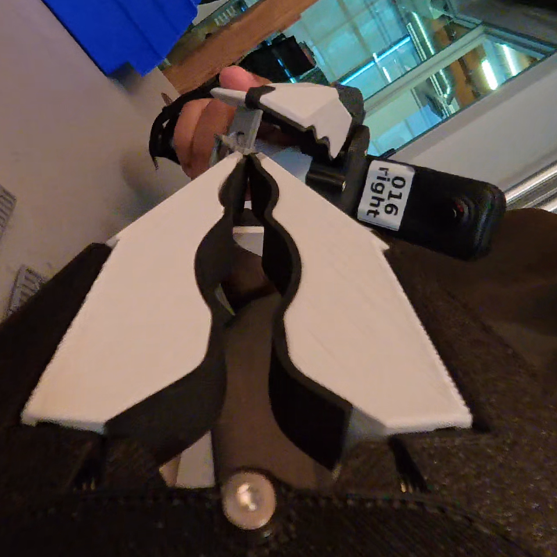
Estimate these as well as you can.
the surface at (94, 59) range from camera = 37.9 cm
distance the surface at (94, 59) to the small grey link near (239, 135) = 29.7 cm
Euclidean distance the surface at (197, 188) to the surface at (305, 202) = 2.6 cm
nearest to cam (the small grey link near (239, 135)|the surface at (21, 334)) = the surface at (21, 334)
the surface at (452, 96) observed depth = 394.3 cm
the surface at (93, 349) observed depth = 7.5 cm
